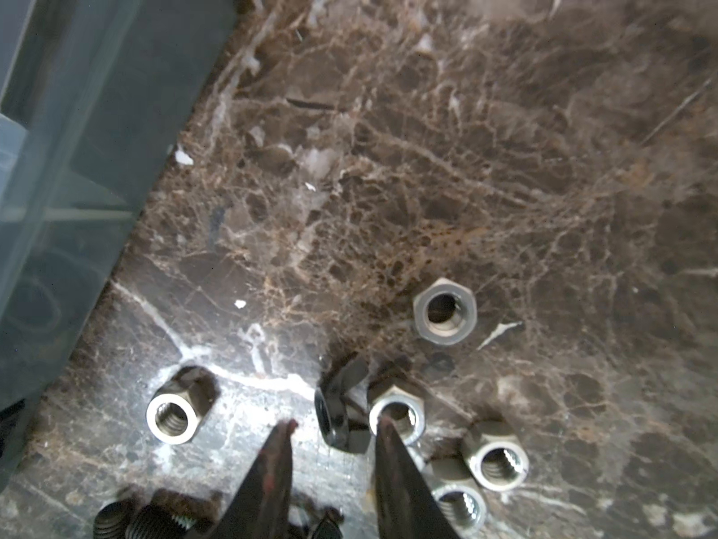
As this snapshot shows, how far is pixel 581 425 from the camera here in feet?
0.422

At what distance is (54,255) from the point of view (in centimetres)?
8.0

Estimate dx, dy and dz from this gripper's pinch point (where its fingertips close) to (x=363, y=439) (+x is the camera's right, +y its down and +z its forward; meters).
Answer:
(0.010, 0.015, 0.030)

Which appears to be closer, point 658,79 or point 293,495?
point 658,79

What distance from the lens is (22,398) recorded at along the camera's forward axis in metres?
0.102

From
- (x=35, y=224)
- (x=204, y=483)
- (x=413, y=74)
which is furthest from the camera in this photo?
(x=204, y=483)

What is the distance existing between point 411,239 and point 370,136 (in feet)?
0.125

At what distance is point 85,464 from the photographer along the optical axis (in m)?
0.130

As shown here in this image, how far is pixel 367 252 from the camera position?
117 mm

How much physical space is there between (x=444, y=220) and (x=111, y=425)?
0.544ft

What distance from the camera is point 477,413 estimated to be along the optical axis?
0.128 m

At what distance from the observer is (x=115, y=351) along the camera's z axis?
121 millimetres

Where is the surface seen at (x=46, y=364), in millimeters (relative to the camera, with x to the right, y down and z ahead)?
(-118, 33, 103)

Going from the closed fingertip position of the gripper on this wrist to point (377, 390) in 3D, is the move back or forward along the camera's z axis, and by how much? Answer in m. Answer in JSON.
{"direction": "forward", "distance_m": 0.026}

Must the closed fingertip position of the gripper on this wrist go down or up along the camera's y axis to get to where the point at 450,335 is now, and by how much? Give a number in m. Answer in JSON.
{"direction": "up", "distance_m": 0.028}

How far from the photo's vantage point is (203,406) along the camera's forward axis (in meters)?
0.120

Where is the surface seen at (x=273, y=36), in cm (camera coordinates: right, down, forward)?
(-3.1, -7.7, 10.4)

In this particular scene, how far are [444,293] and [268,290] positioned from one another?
0.067m

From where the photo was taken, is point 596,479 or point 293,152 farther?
point 596,479

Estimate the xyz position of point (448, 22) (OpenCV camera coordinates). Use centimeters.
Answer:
(3.0, -7.8, 10.5)

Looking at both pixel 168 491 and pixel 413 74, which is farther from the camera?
pixel 168 491

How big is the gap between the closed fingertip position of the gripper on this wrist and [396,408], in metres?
0.036

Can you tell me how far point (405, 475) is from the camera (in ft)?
0.237

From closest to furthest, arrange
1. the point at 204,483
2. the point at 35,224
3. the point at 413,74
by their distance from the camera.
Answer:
1. the point at 35,224
2. the point at 413,74
3. the point at 204,483

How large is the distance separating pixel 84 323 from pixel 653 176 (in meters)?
0.217

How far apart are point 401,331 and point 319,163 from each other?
6.8 cm
